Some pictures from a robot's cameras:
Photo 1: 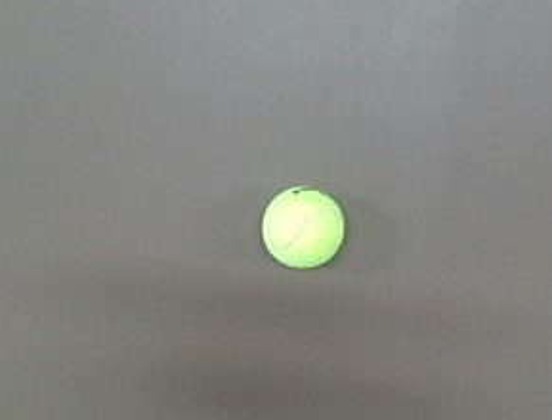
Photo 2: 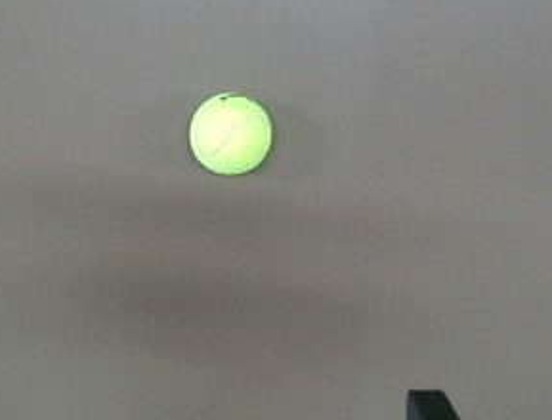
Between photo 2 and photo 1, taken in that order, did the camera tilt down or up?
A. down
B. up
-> B. up
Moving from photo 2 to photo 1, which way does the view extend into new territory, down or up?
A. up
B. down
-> A. up
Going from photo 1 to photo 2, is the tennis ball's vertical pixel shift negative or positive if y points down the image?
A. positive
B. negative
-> B. negative
